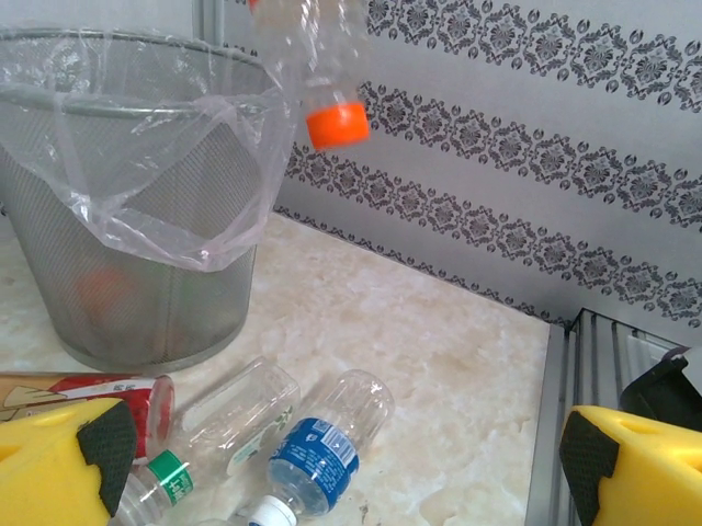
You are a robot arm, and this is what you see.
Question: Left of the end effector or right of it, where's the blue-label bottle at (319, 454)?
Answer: left

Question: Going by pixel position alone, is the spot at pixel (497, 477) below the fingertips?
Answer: yes

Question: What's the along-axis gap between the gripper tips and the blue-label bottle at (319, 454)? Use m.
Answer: ~0.166 m

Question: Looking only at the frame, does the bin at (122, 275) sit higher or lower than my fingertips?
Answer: higher

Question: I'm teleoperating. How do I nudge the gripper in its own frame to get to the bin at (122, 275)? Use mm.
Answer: left: 186 mm; down: 90 mm; forward: 245 mm

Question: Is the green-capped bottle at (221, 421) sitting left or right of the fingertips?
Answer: left

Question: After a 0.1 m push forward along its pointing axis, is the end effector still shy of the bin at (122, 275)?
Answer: yes

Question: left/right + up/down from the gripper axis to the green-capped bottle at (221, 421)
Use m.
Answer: left: 0.108 m; down: 0.210 m

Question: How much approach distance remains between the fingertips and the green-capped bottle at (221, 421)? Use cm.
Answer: ~20.4 cm

